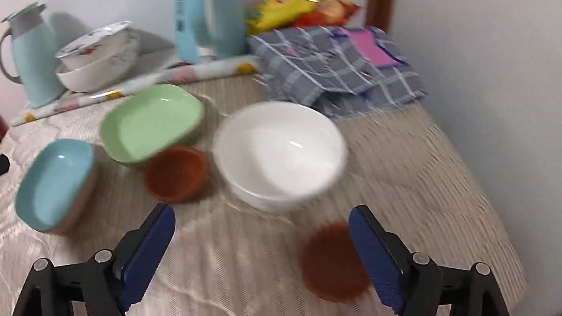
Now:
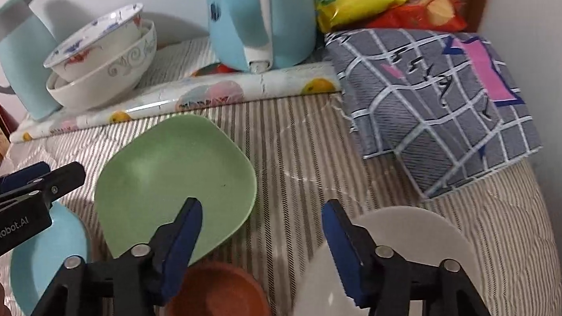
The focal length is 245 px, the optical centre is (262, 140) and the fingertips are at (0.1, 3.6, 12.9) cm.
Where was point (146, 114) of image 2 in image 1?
[132, 91]
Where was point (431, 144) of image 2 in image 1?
[314, 89]
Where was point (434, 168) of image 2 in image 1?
[318, 102]
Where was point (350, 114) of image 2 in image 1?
[263, 81]
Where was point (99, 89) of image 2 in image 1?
[99, 75]
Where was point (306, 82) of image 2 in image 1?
[237, 66]
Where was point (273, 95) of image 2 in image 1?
[216, 75]
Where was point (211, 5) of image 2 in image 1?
[178, 21]
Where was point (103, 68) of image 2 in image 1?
[105, 59]
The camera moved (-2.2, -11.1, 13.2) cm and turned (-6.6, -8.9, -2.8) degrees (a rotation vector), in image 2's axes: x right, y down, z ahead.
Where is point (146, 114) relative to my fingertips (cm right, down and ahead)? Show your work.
Match in image 1: (132, 91)
Lens distortion: too large to triangulate
Depth by eye ~ 27.6 cm
Right of the camera ~ -14.3 cm
Down from the camera ~ -3.2 cm
From the fingertips = (right, down, depth) - fingertips = (-14.3, -3.2, 27.6) - (0.1, 3.6, 12.9) = (-14.4, -6.8, 14.7) cm
Would closing now pinch that exact spot? no
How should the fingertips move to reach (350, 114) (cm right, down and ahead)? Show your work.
Match in image 1: (263, 81)
Lens distortion: small
Corrected for the turn = (263, 81) rotated by (6.6, 8.9, 2.8) degrees = (306, 50)
Parallax in y = 50 - 114 = -64 px
Pixels from centre = 50 - 140 = -90 px
Depth = (focal length * move down - pixels from centre * move ahead) / parallax = (245 * (-11.1) - (-90) * 13.2) / (-64) = (-2719.5 - (-1188)) / (-64) = -1531.5 / (-64) = 23.9 cm
Right of the camera ~ 9.0 cm
Down from the camera ~ -2.7 cm
From the fingertips = (right, down, depth) - fingertips = (9.0, -2.7, 23.9) - (0.1, 3.6, 12.9) = (8.9, -6.3, 11.0) cm
Would closing now pinch that exact spot? no
